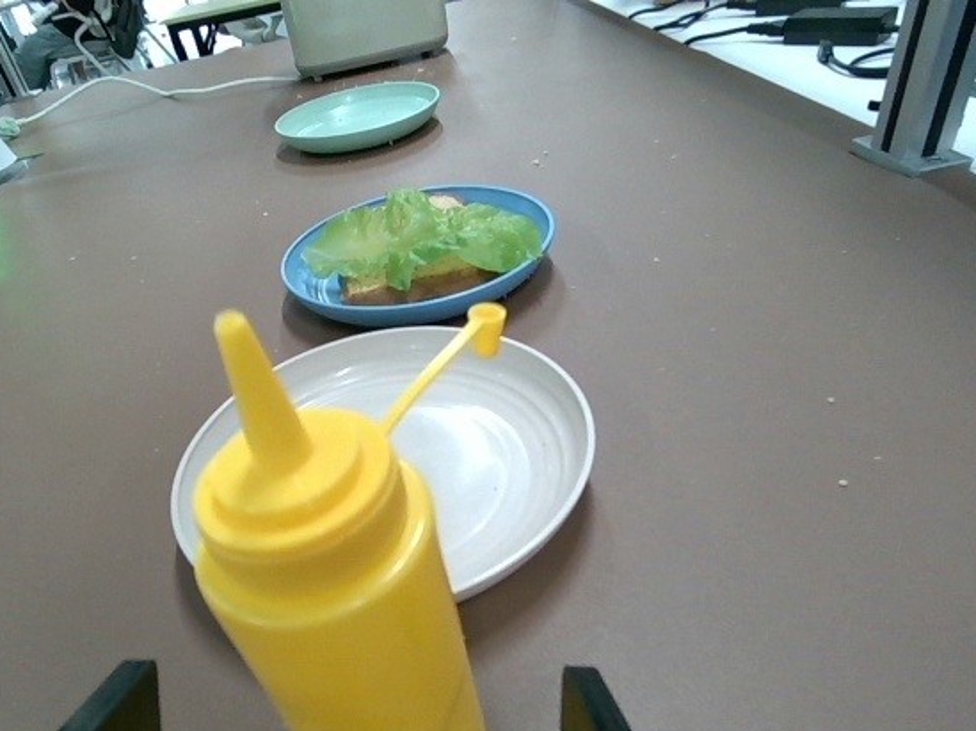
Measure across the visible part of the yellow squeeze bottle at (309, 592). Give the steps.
Physical size ≈ 4.2 cm
Endpoints: (215, 615), (440, 562)
Apparent size = √((440 - 215)² + (615 - 562)²) = 231 px
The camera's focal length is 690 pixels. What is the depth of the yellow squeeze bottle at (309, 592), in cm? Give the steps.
Distance from the camera = focal length · physical size / apparent size = 690 · 4.2 / 231 = 12.5 cm
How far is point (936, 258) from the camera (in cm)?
41.6
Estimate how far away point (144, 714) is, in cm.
14.2
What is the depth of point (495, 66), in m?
0.975
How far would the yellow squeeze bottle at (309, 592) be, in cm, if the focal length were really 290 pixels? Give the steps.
Distance from the camera = focal length · physical size / apparent size = 290 · 4.2 / 231 = 5.3 cm
